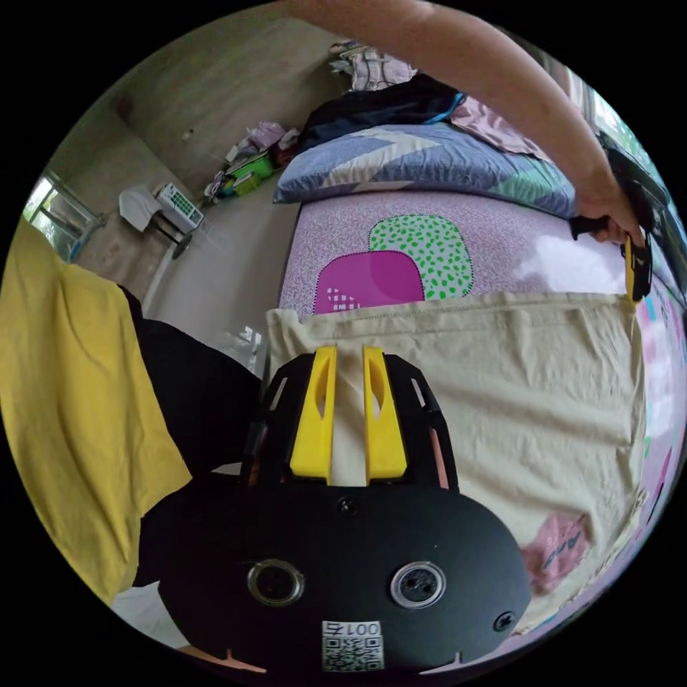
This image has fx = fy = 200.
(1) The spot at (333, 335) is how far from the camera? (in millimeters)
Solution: That's 252 mm.
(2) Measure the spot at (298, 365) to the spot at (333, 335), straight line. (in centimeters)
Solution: Best guess: 15.3 cm.
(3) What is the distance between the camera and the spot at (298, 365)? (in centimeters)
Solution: Its depth is about 10.1 cm.
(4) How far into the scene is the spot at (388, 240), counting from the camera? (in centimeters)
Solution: 27.9 cm from the camera.
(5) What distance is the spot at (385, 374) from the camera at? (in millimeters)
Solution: About 95 mm.
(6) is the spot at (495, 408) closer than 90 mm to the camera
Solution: No.
